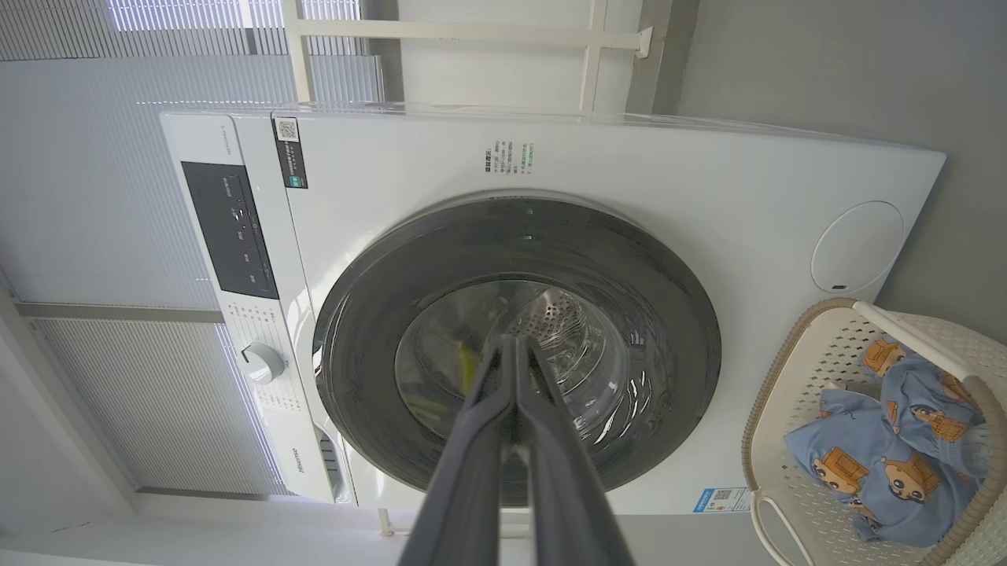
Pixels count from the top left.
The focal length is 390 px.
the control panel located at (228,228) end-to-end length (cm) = 15
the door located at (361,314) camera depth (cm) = 40
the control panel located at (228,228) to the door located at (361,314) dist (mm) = 171
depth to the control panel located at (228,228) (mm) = 407
